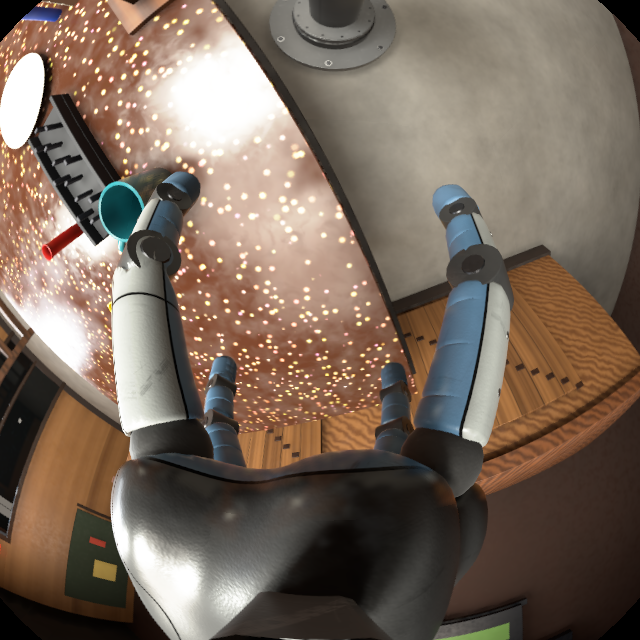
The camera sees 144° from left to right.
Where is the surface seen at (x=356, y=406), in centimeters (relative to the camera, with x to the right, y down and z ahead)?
(9.6, 22.7, 64.0)

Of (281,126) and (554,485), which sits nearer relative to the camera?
(281,126)

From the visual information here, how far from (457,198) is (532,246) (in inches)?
65.12

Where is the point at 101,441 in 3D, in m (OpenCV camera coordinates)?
(-3.299, 1.834, 2.540)

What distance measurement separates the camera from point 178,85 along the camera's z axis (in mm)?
184

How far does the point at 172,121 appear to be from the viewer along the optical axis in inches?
8.54

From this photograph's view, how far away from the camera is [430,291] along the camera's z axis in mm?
1320

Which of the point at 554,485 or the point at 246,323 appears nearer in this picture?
the point at 246,323

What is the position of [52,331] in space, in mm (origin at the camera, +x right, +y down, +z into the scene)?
(-812, 35, 468)

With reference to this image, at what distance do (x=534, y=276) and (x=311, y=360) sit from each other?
1324 mm

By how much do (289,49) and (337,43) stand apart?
0.601ft

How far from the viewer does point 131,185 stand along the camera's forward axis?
0.19 meters

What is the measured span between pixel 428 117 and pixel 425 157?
188mm

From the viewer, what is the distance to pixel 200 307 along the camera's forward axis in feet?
1.38

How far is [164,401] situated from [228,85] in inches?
13.38

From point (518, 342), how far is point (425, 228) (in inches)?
26.92

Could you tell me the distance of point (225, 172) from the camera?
27.4 cm

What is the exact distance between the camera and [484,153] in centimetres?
83.1

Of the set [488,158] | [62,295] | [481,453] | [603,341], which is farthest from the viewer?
[488,158]

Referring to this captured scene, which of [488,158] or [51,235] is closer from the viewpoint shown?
[51,235]

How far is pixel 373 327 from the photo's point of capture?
45.2 cm

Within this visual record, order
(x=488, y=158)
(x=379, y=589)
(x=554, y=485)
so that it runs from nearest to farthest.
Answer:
(x=379, y=589)
(x=488, y=158)
(x=554, y=485)

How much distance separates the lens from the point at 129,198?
25.2 cm
